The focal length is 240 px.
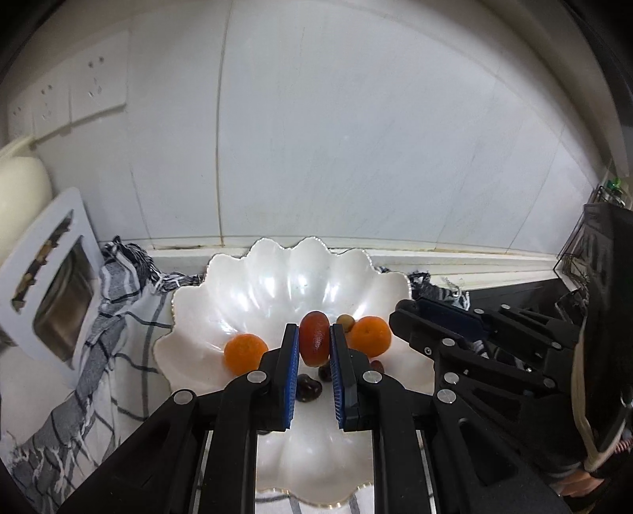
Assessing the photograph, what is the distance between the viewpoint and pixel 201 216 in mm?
275

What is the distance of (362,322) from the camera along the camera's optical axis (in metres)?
0.258

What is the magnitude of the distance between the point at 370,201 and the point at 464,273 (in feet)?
0.909

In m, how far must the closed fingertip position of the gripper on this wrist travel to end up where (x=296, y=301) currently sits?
0.171

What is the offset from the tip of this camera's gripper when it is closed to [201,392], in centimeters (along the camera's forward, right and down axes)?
(4.8, -9.9, 7.5)

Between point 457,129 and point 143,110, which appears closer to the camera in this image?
point 143,110

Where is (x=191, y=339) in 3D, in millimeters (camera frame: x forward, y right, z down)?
(204, -116, 68)

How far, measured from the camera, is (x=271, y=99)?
0.644ft

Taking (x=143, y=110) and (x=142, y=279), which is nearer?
(x=143, y=110)

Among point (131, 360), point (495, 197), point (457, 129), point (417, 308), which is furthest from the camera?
point (495, 197)

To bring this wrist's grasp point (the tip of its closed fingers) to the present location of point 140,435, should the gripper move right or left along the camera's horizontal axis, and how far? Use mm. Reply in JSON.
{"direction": "left", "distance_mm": 49}

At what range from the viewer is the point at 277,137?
8.95 inches

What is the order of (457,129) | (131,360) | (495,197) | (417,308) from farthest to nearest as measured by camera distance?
(495,197)
(457,129)
(131,360)
(417,308)

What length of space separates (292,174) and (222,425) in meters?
0.256

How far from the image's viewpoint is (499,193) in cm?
32.0

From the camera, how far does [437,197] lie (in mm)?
313

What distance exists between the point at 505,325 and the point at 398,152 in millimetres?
228

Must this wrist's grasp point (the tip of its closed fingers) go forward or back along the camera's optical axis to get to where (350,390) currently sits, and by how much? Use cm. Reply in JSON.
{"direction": "back", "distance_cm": 5.7}

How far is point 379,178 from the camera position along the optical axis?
0.282 m

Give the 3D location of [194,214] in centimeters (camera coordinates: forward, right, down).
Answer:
(27.0, -14.7, -6.7)

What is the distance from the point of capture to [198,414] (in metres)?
0.062

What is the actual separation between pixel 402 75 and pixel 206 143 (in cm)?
22.5

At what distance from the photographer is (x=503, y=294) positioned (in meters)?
0.393

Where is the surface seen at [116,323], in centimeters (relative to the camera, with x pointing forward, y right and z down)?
(21.5, -23.5, 6.5)

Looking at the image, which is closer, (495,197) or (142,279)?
(142,279)

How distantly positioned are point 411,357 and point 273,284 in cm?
18.5

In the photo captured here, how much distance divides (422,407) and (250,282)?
0.240 metres
